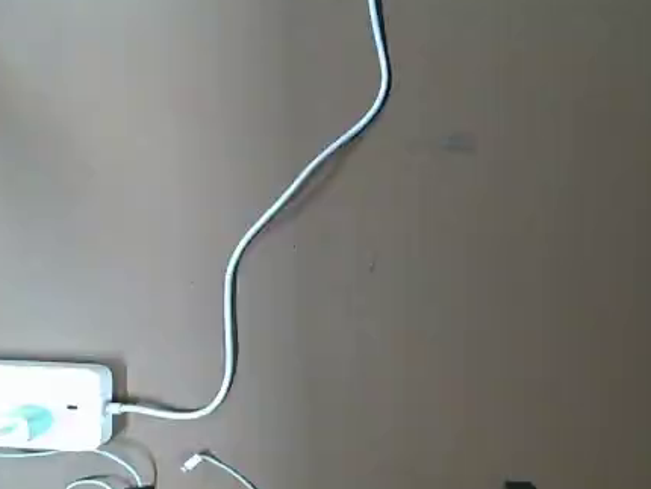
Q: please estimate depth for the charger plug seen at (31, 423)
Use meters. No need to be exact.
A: 0.62 m
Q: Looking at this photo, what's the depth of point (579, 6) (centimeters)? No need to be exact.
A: 60 cm
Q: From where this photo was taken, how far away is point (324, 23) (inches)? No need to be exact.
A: 25 in
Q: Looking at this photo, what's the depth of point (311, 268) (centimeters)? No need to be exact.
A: 63 cm
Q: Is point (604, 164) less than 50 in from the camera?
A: yes
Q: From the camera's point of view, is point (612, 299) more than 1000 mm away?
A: no
